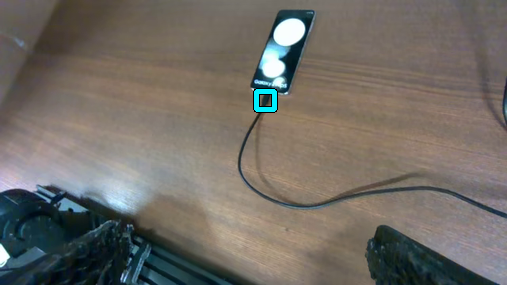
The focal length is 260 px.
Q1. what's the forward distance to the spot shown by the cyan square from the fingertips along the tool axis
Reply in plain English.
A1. 13.8 inches ahead.

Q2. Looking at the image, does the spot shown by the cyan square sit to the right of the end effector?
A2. yep

